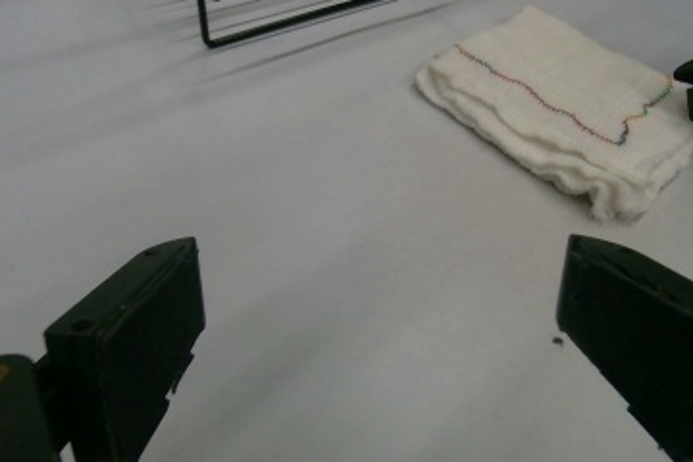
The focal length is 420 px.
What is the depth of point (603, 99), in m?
0.25
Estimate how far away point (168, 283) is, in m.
0.08
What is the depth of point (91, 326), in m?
0.06
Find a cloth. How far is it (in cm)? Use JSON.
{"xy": [557, 106], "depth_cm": 23.9}
